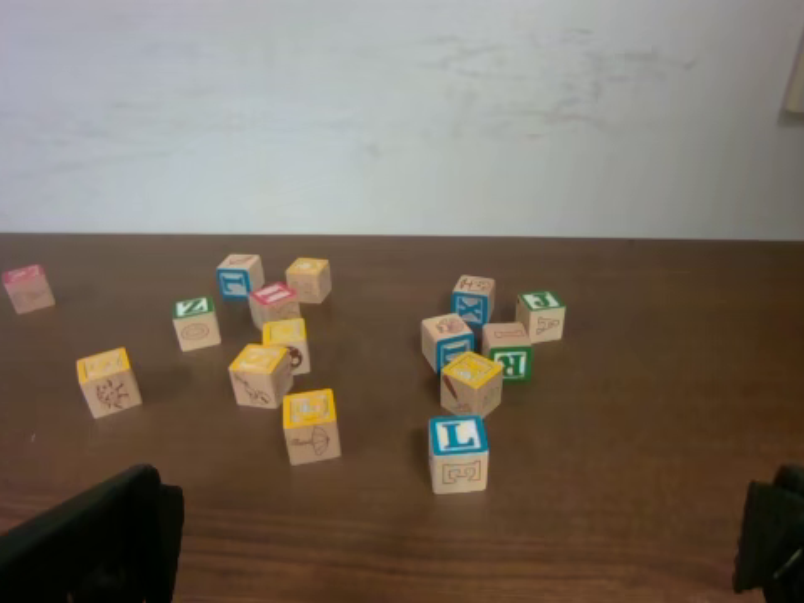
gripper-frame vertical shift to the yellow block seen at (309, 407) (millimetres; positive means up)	-125
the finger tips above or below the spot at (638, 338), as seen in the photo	below
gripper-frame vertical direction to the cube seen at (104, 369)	down
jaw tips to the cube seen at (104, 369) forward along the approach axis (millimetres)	242
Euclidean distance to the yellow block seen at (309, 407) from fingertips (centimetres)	24.8
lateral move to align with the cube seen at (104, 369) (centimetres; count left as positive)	22.5
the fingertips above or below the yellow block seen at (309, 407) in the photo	below
